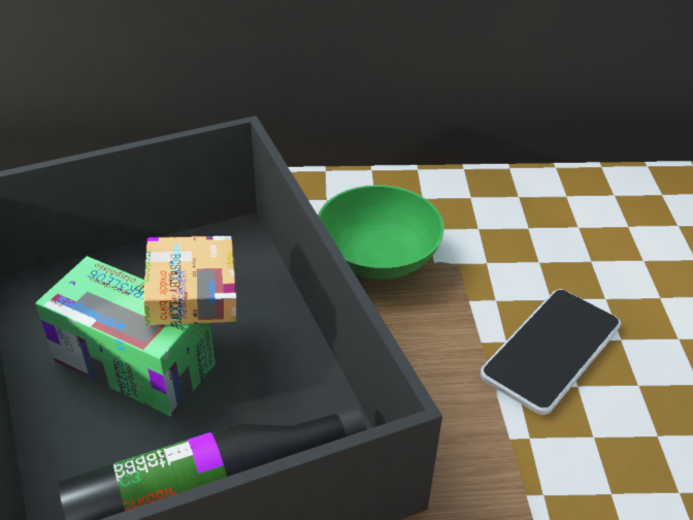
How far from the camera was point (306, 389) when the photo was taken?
0.735 m

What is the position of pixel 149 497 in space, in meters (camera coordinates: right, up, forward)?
(-0.141, -0.169, 0.592)

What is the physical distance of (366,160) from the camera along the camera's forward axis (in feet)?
3.505

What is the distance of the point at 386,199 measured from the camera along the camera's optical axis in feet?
2.919

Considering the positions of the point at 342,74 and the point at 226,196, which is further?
the point at 342,74

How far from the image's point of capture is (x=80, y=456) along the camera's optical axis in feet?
2.226

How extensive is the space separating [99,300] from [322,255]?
0.193 meters

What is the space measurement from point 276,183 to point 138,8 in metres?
0.285

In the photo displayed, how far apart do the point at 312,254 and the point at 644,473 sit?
32.8 centimetres

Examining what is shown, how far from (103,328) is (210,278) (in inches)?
3.80

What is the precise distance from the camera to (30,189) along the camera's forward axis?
781 millimetres

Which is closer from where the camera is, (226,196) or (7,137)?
(226,196)

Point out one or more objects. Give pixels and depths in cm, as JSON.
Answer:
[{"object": "box", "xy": [121, 338], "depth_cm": 67.1}, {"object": "bottle", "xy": [196, 463], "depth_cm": 60.8}, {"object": "phone", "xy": [550, 351], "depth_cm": 76.7}, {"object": "bowl", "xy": [383, 229], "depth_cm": 89.1}]

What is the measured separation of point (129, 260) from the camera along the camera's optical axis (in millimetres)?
852

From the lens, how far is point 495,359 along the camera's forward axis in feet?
2.487

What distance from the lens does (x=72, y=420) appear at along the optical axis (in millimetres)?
705

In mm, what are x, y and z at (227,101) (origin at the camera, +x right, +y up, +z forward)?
(-143, 190, 1000)
